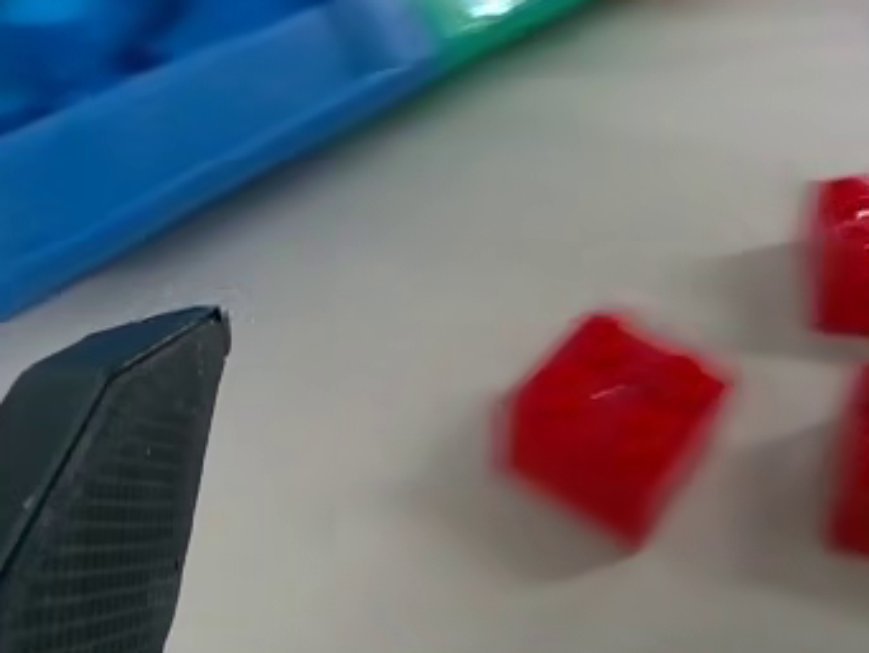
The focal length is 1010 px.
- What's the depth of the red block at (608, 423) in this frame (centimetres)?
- around 17.5 centimetres
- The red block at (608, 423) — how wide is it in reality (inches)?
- around 1.3 inches
